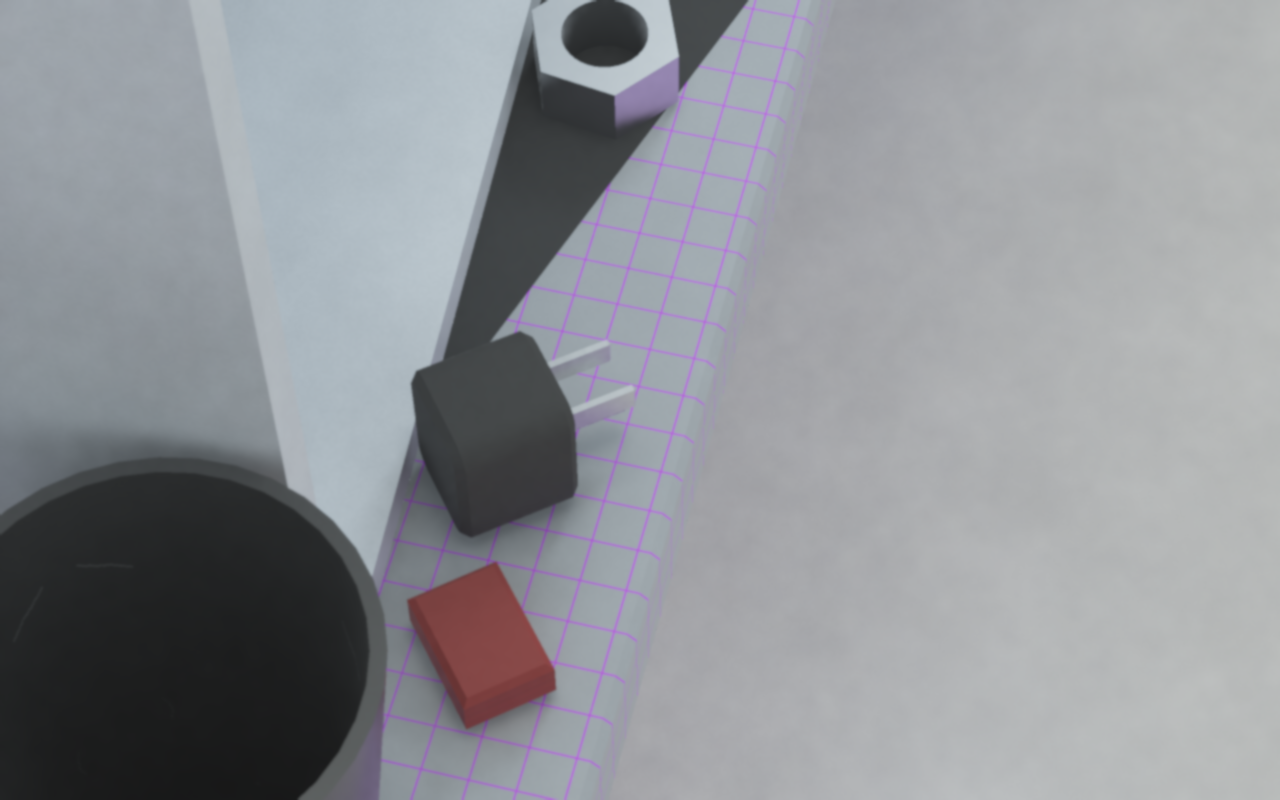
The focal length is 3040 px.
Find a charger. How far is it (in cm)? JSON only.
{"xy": [505, 428], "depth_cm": 62.7}
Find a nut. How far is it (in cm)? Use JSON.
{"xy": [608, 88], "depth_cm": 69.8}
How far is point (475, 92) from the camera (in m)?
0.70
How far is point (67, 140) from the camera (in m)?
0.46
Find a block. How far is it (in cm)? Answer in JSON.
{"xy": [481, 645], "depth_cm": 62.6}
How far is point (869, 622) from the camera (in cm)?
161.4
